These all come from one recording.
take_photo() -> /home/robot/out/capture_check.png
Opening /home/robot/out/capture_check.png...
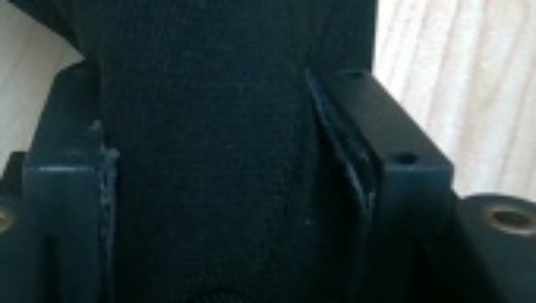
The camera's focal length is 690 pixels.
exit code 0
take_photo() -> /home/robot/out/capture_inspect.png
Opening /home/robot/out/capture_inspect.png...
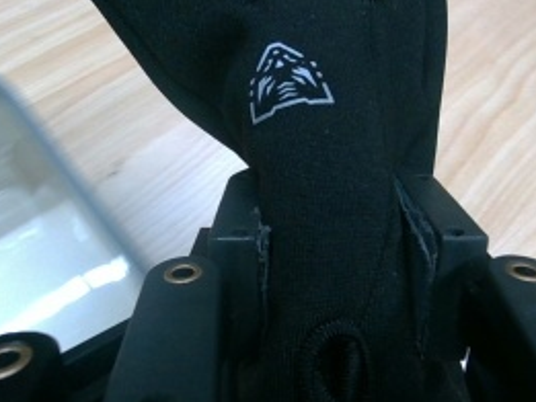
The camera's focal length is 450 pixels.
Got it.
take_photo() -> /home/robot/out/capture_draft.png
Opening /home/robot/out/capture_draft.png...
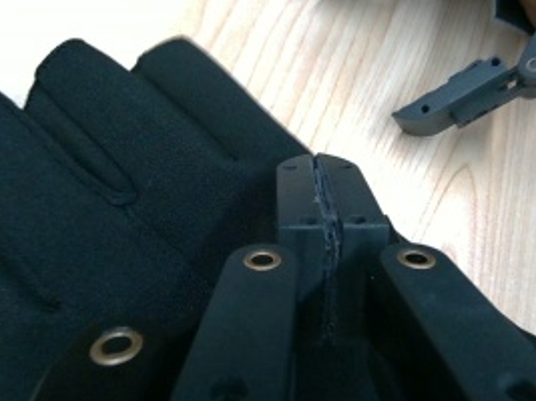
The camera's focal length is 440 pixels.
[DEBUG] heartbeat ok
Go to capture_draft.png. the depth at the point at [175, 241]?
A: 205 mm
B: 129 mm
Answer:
B
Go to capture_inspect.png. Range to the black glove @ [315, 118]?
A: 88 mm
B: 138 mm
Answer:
A
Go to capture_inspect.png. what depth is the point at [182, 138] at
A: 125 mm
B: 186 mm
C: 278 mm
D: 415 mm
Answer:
C
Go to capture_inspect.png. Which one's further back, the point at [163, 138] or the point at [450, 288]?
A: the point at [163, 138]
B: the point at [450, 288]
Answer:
A
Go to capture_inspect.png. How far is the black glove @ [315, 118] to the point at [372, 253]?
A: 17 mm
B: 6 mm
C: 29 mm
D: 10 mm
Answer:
C
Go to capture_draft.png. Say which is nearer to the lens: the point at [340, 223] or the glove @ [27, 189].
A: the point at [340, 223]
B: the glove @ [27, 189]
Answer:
A
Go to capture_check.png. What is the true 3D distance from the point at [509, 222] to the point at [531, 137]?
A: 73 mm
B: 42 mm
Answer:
A
